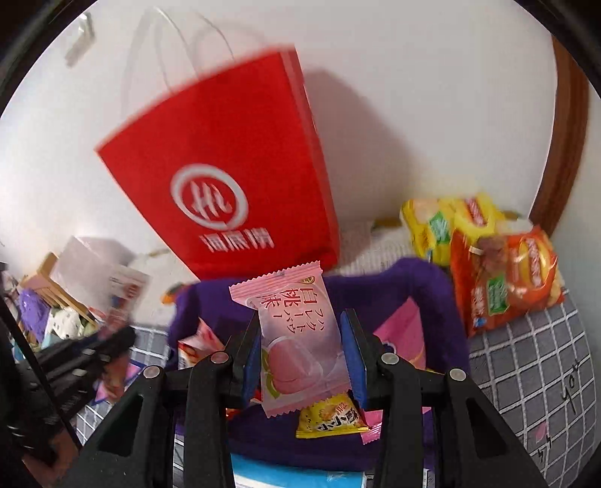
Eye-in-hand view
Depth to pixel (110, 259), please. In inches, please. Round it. Around 18 in
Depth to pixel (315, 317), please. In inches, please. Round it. Around 4 in
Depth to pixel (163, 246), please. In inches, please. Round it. Around 18 in
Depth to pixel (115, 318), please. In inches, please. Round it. Around 5 in
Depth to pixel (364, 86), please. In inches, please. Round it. Around 9 in
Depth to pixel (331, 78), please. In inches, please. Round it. Around 9 in
